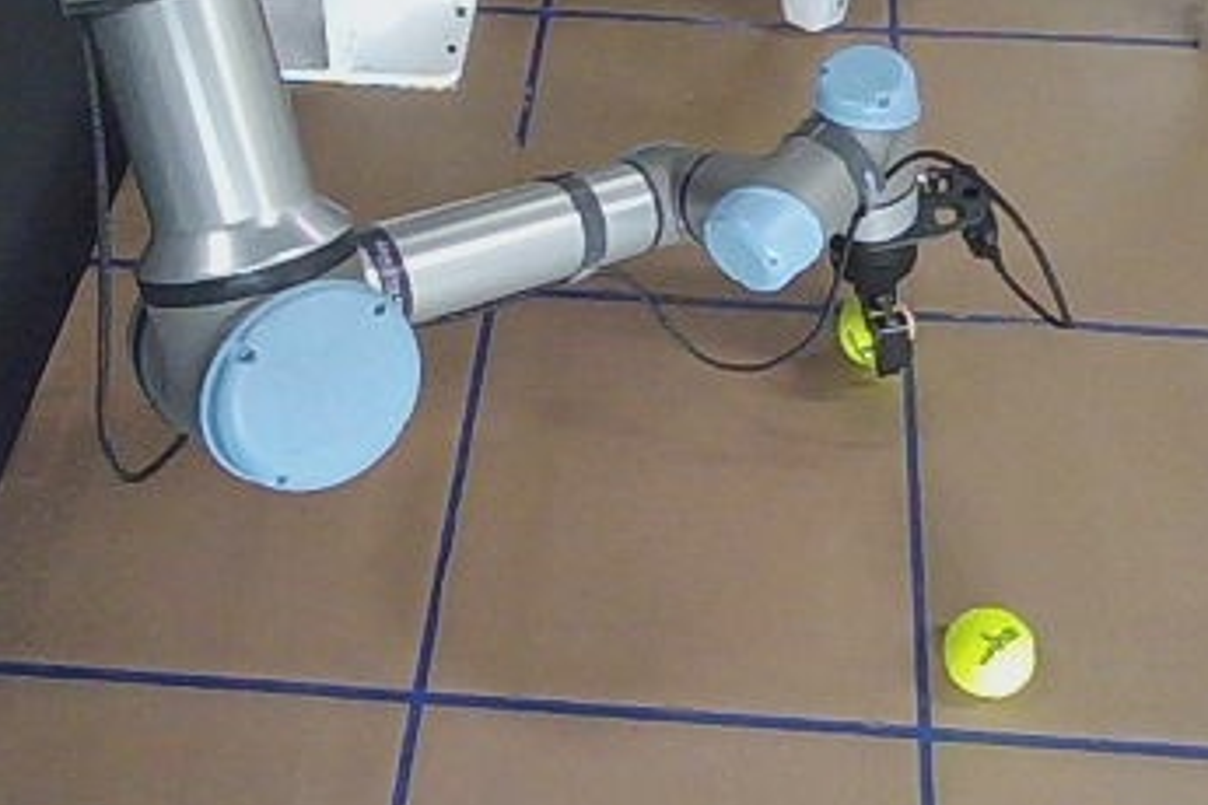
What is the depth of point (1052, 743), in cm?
100.1
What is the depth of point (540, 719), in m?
1.009
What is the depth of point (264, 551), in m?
1.092
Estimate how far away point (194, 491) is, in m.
1.126
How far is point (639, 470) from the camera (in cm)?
113.5
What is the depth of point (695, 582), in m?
1.078
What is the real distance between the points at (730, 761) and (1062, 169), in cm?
71.3
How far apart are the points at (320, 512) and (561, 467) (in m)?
0.211
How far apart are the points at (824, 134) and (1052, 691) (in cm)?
47.7
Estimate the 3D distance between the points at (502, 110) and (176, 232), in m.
0.762
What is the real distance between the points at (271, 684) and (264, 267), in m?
0.504
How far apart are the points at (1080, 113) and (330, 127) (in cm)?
80.3
